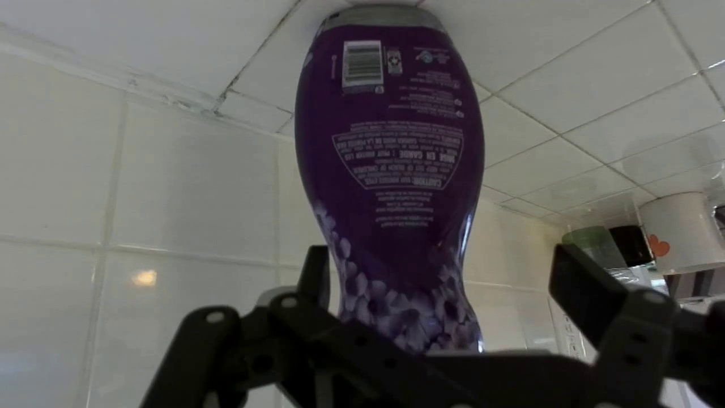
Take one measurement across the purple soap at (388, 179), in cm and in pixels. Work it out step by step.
Actual size ≈ 9.2 cm
Opposite edges: (303, 182), (481, 177)
Size in pixels = √((481 − 303)² + (182 − 177)²) = 178 px
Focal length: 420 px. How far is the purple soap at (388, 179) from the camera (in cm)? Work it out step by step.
Depth = focal length × actual size ÷ size in pixels = 420 × 9.2 ÷ 178 = 21.7 cm
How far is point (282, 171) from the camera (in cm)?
34.6
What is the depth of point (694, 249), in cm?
55.6
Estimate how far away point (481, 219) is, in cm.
52.6
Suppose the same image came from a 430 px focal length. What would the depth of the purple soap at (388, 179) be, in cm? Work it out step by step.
Depth = focal length × actual size ÷ size in pixels = 430 × 9.2 ÷ 178 = 22.2 cm
